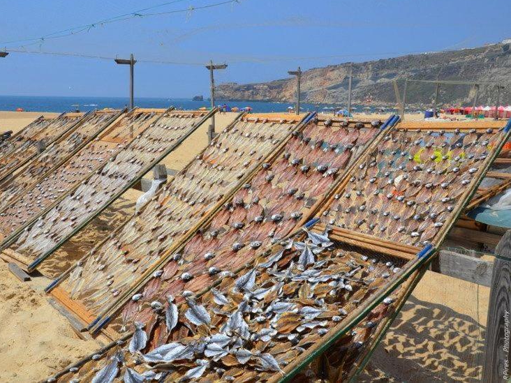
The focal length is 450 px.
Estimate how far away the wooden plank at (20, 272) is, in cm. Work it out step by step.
Edge pixels: (8, 263), (29, 280)
True size: about 27.2 cm
Apparent size = sqrt((29 - 8)^2 + (280 - 263)^2) = 27 px
Depth = focal length * true size / apparent size = 450 * 27.2 / 27 = 453.3 cm
